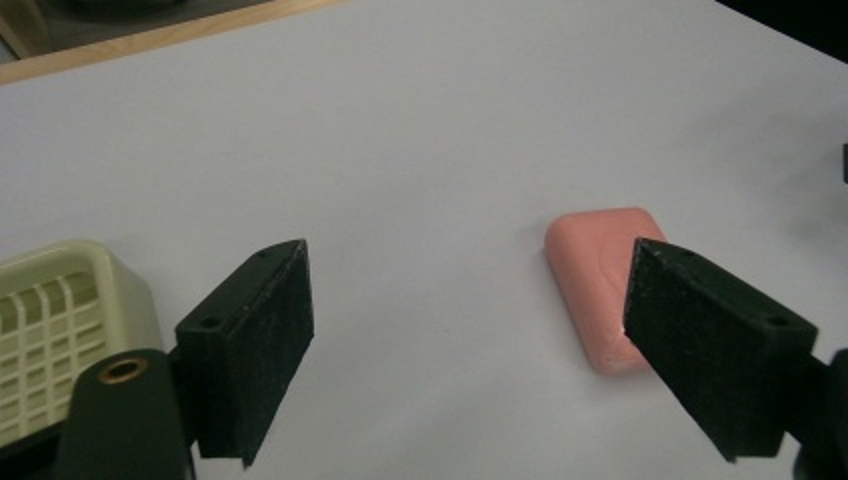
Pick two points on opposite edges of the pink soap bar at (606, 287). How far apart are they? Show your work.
Physical span ≈ 7.8 cm
Opposite edges: (606, 211), (606, 373)
Span in the image = 373 − 211 = 162 px
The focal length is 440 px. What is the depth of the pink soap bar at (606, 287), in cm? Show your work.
Depth = focal length × physical span / span in the image = 440 × 7.8 / 162 = 21.2 cm
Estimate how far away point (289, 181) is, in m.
0.257
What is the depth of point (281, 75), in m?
0.318
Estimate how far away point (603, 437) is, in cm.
17.9
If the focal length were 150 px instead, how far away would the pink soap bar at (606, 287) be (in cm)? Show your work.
Depth = focal length × physical span / span in the image = 150 × 7.8 / 162 = 7.2 cm
